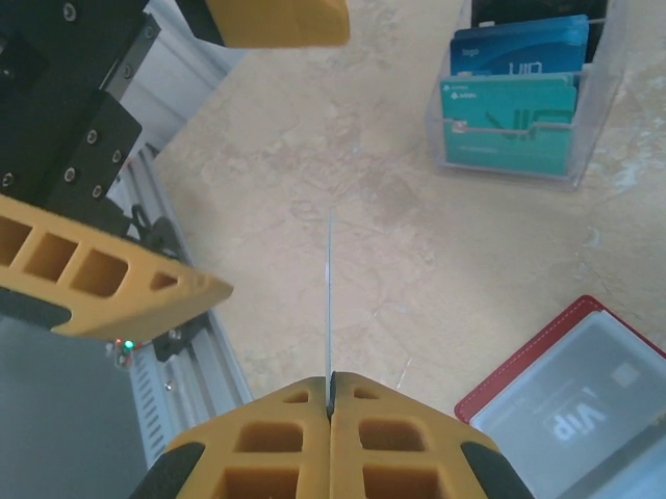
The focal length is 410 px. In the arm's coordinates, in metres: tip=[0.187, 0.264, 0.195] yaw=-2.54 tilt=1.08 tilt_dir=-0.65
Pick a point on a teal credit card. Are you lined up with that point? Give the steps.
Teal credit card: pixel (507, 122)
Spot straight below the gripper: (503, 448)
Gap right in the image: about 0.049 m
Gap up in the image: about 0.195 m
Image right, in the arm's axes = (cos(yaw), sin(yaw)) = (cos(-2.54), sin(-2.54)) = (-0.824, -0.566)
Image up, in the arm's axes = (-sin(yaw), cos(yaw)) = (0.566, -0.824)
Move = gap right * image right + gap up * image up = 0.049 * (-0.824, -0.566) + 0.195 * (0.566, -0.824) = (0.070, -0.188) m
Goal = tip + move = (0.187, 0.264) + (0.070, -0.188) = (0.257, 0.076) m
Length of the move = sqrt(0.070^2 + (-0.188)^2) = 0.201 m
Lined up (within 0.02 m)? 0.201 >= 0.02, so no
